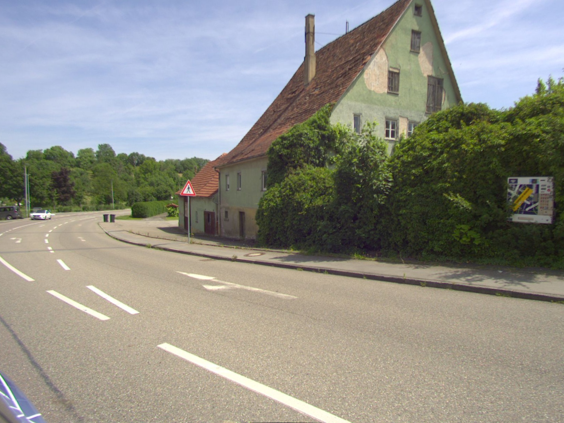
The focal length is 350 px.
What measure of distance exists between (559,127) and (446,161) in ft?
7.91

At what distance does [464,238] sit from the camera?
29.0 feet

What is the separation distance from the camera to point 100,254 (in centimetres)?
1477

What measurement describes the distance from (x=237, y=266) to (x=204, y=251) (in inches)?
150

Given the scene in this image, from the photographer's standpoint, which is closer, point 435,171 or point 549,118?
point 549,118

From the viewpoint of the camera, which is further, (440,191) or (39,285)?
(440,191)

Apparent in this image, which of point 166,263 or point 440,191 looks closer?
point 440,191

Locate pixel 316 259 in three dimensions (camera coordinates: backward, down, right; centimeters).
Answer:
(-1081, 143, 106)

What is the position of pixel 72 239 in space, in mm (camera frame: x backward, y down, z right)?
(-24114, 1865, -14283)

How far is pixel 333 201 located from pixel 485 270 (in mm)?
5354

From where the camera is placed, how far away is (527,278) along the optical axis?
6.86 m

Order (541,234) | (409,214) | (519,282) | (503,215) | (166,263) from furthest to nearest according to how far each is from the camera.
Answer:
1. (166,263)
2. (409,214)
3. (503,215)
4. (541,234)
5. (519,282)

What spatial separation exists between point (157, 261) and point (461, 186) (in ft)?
32.8

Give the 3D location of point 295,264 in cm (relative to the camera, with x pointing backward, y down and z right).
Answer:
(-1030, 150, 40)

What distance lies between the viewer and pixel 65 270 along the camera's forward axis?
33.5 ft

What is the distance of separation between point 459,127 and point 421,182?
218cm

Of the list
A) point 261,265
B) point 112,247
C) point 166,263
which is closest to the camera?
point 261,265

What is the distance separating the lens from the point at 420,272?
26.1ft

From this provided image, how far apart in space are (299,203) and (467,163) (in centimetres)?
590

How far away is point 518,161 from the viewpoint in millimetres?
8307

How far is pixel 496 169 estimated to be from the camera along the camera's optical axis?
8.49 m

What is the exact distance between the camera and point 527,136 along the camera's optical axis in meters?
8.16

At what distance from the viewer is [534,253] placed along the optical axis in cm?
804
